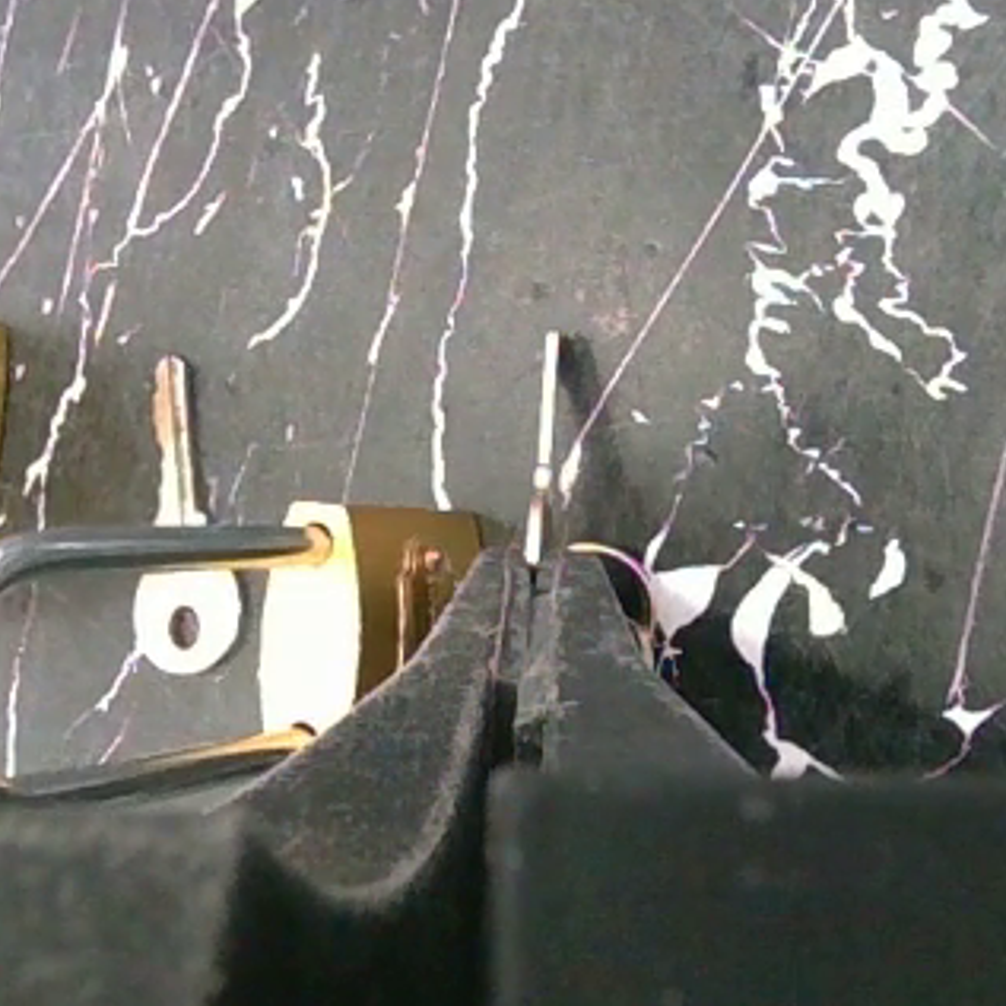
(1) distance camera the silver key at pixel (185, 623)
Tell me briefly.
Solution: Roughly 18.8 cm.
